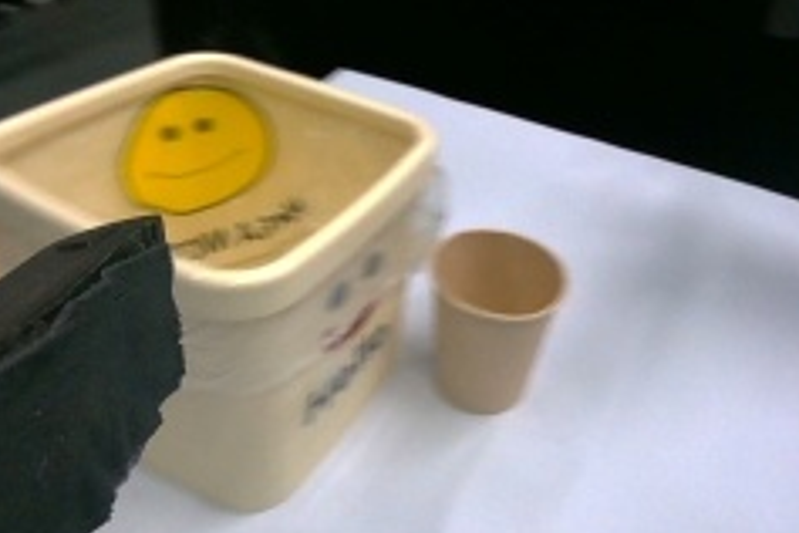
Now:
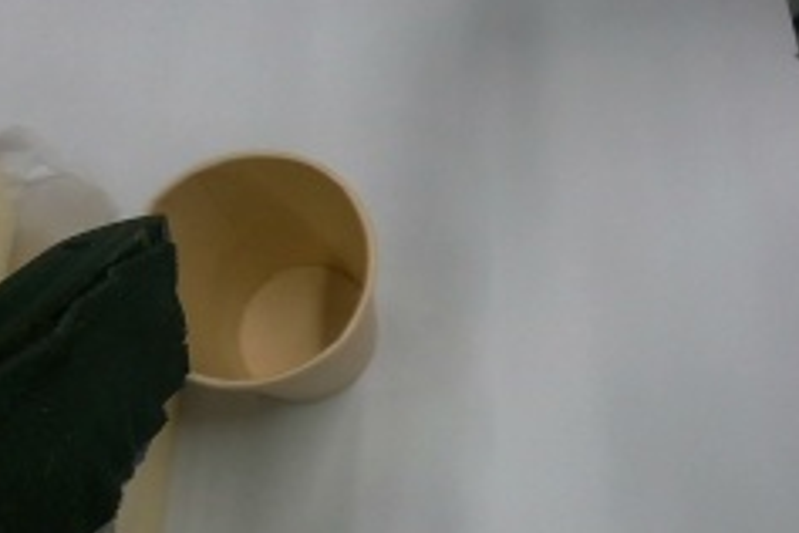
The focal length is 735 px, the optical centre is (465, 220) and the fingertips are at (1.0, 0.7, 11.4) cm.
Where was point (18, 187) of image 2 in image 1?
[417, 195]
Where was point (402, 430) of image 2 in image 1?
[516, 453]
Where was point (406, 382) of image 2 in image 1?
[530, 429]
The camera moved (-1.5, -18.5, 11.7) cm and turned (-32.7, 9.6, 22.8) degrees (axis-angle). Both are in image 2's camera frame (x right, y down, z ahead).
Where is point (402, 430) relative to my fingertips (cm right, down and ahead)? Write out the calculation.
Same point in image 1: (516, 453)
Lens distortion: small
With the camera's turn undone = (516, 453) rotated by (32.7, -9.6, -22.8) degrees = (394, 19)
Parallax in y = 19 - 430 = -411 px
Pixels from centre = 19 - 220 = -201 px
Depth = (focal length · move down - pixels from centre · move ahead) / parallax = (735 · (-18.5) - (-201) · 11.7) / (-411) = (-13597.5 - (-2351.7)) / (-411) = -11245.8 / (-411) = 27.4 cm
Right of the camera = (x - centre x) · depth / focal length = (402 - 465) · 27.4 / 735 = -2.3 cm
Down from the camera = (y - centre y) · depth / focal length = (430 - 220) · 27.4 / 735 = 7.8 cm
From the fingertips = (right, down, depth) - fingertips = (-2.3, 7.8, 27.4) - (1.0, 0.7, 11.4) = (-3.3, 7.1, 16.0) cm
If I closed now, would that point be between the fingertips? no
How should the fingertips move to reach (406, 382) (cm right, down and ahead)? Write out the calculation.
Same point in image 1: (530, 429)
Lens distortion: small
With the camera's turn undone = (530, 429) rotated by (32.7, -9.6, -22.8) degrees = (397, -9)
Parallax in y = -9 - 382 = -391 px
Pixels from centre = -9 - 220 = -229 px
Depth = (focal length · move down - pixels from centre · move ahead) / parallax = (735 · (-18.5) - (-229) · 11.7) / (-391) = (-13597.5 - (-2679.3)) / (-391) = -10918.2 / (-391) = 27.9 cm
Right of the camera = (x - centre x) · depth / focal length = (406 - 465) · 27.9 / 735 = -2.2 cm
Down from the camera = (y - centre y) · depth / focal length = (382 - 220) · 27.9 / 735 = 6.1 cm
From the fingertips = (right, down, depth) - fingertips = (-2.2, 6.1, 27.9) - (1.0, 0.7, 11.4) = (-3.2, 5.4, 16.5) cm
If I closed now, would that point be between the fingertips? no
